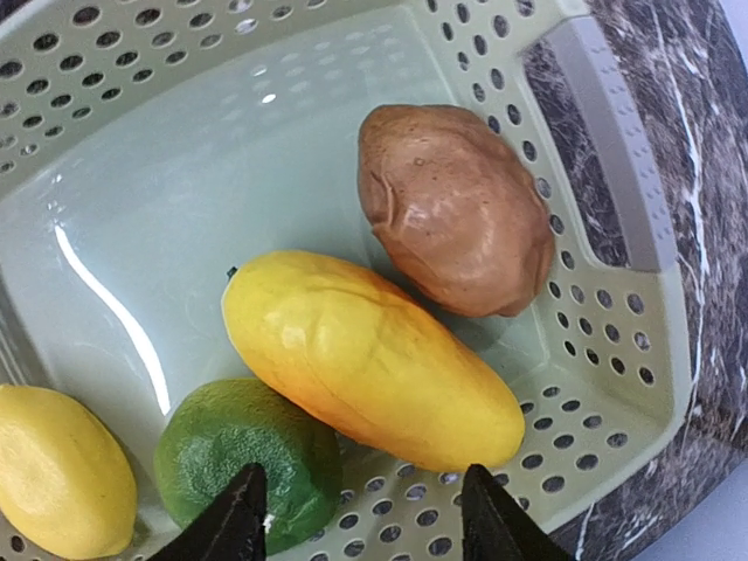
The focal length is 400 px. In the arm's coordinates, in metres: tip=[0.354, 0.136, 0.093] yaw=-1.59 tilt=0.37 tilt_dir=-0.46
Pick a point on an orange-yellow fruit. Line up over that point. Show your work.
Orange-yellow fruit: at (368, 357)
Where the gripper would land: (351, 436)
Gap right in the picture ≈ 0.005 m
Gap up in the picture ≈ 0.027 m
Picture right, in the arm's axes = (cos(yaw), sin(yaw)) = (cos(-1.59), sin(-1.59)) = (-0.019, -1.000)
Picture up, in the arm's axes = (-sin(yaw), cos(yaw)) = (1.000, -0.019)
Move = gap right × picture right + gap up × picture up = 0.005 × (-0.019, -1.000) + 0.027 × (1.000, -0.019) = (0.027, -0.006) m
New position = tip + move = (0.354, 0.136) + (0.027, -0.006) = (0.381, 0.130) m
Distance to move = √(0.027² + (-0.006)²) = 0.028 m
Lined up before moving (within 0.02 m)? 0.028 ≥ 0.02, so no
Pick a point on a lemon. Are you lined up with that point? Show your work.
Lemon: at (59, 468)
Where the gripper would land: (351, 436)
Gap right in the picture ≈ -0.115 m
Gap up in the picture ≈ -0.022 m
Picture right, in the arm's axes = (cos(yaw), sin(yaw)) = (cos(-1.59), sin(-1.59)) = (-0.019, -1.000)
Picture up, in the arm's axes = (-sin(yaw), cos(yaw)) = (1.000, -0.019)
Move = gap right × picture right + gap up × picture up = -0.115 × (-0.019, -1.000) + (-0.022) × (1.000, -0.019) = (-0.020, 0.115) m
New position = tip + move = (0.354, 0.136) + (-0.020, 0.115) = (0.334, 0.251) m
Distance to move = √((-0.020)² + 0.115²) = 0.117 m
Lined up (within 0.02 m)? 0.117 ≥ 0.02, so no
